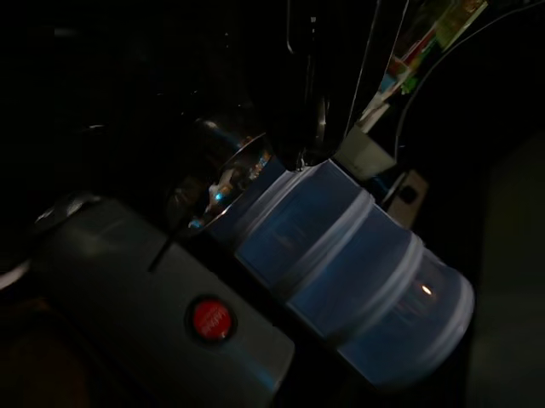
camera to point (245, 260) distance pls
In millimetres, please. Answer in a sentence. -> Its depth is about 503 millimeters.
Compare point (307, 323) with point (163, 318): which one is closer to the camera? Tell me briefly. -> Point (163, 318), by the look of it.
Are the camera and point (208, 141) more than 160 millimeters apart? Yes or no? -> yes
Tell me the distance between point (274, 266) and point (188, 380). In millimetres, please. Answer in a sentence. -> That's roughly 222 millimeters.
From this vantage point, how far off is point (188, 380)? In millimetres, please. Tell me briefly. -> 287 millimeters, roughly.
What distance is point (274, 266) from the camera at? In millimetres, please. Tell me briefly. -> Approximately 486 millimeters.
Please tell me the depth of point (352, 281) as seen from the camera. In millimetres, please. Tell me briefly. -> Approximately 445 millimeters.
